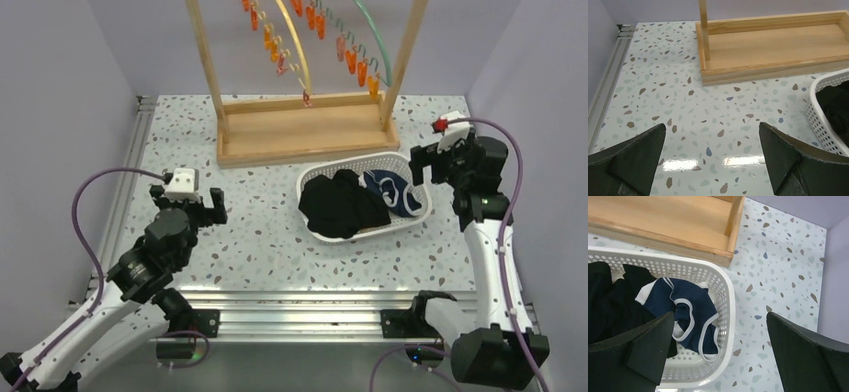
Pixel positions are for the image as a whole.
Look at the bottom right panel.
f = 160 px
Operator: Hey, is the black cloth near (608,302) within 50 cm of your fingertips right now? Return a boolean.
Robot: true
